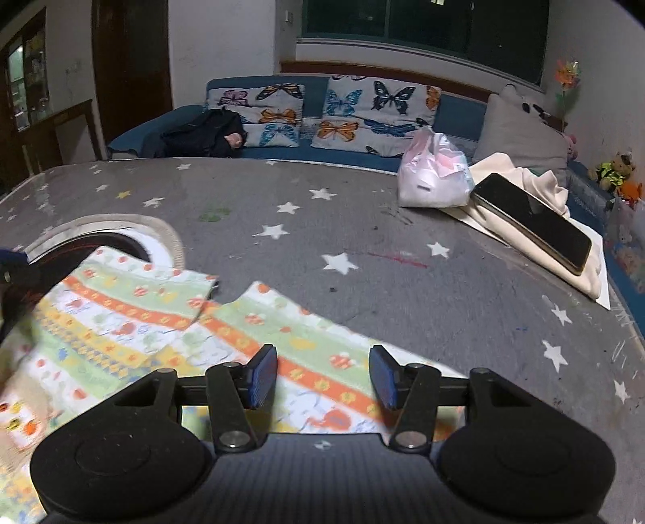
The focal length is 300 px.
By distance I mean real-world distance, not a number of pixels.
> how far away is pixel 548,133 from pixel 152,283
199.9 cm
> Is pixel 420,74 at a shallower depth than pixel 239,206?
nope
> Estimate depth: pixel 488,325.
20.1 cm
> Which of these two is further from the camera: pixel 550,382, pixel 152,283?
pixel 152,283
